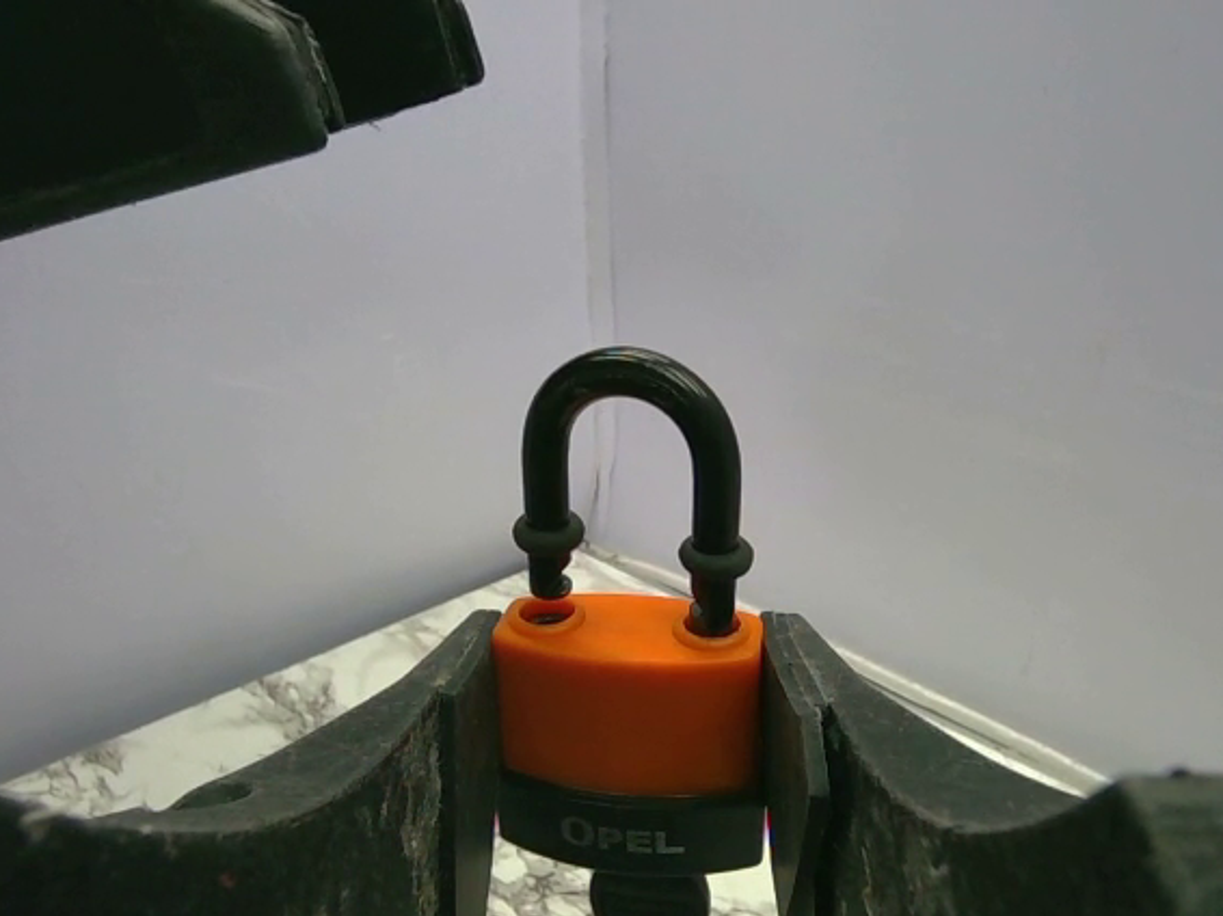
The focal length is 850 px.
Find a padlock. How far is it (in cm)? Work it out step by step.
Location: (625, 690)
Edge pixels: (506, 613), (735, 610)
Size in pixels = √((735 - 506)² + (613 - 610)²) = 229 px
True size ≈ 3.6 cm
Distance from the camera = focal length · true size / size in pixels = 850 · 3.6 / 229 = 13.4 cm
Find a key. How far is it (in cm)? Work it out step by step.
Location: (668, 908)
Edge pixels: (592, 912), (706, 915)
Size in pixels = √((706 - 592)² + (915 - 912)²) = 114 px
True size ≈ 2.0 cm
Distance from the camera = focal length · true size / size in pixels = 850 · 2.0 / 114 = 14.9 cm
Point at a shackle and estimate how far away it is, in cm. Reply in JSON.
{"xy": [718, 556], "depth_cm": 12.2}
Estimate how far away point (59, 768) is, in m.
0.572
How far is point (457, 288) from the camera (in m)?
0.746
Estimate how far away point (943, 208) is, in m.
0.626
